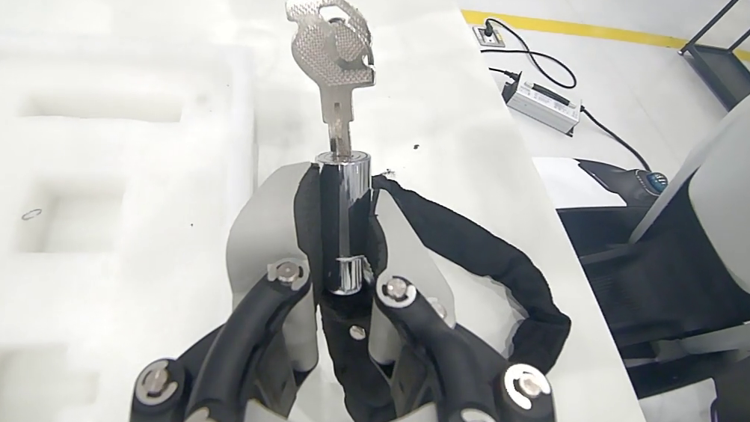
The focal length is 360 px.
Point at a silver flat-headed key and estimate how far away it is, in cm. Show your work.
Location: (332, 39)
Endpoints: (310, 78), (373, 69)
Size in pixels = √((373 - 310)² + (78 - 69)²) = 64 px
True size ≈ 1.8 cm
Depth = focal length × true size / size in pixels = 360 × 1.8 / 64 = 10.1 cm
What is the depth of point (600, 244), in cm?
64.9
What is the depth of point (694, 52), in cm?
181.1
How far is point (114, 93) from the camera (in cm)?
24.9
